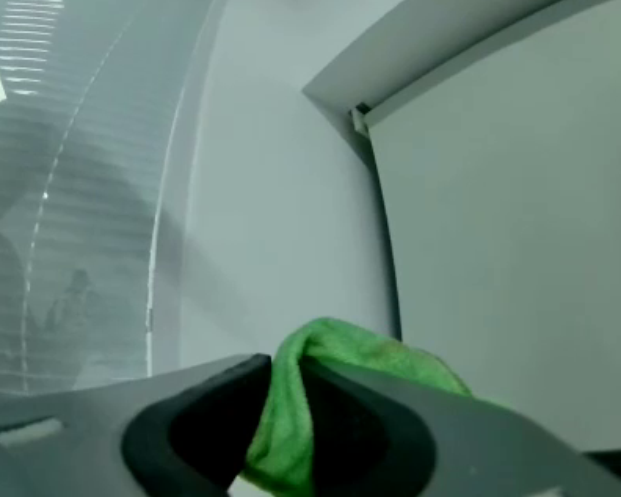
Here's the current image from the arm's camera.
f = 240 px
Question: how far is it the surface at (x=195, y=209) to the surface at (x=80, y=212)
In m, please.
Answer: Approximately 0.153 m.

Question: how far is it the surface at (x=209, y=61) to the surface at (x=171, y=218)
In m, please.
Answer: Approximately 0.339 m.

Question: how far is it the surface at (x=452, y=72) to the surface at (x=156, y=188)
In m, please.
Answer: Approximately 0.600 m.

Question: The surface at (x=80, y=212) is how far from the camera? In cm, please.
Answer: Its depth is about 21.4 cm.

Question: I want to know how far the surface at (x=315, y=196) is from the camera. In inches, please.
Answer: Maybe 18.4 in.

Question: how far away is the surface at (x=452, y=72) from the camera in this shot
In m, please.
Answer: Somewhere near 0.390 m.

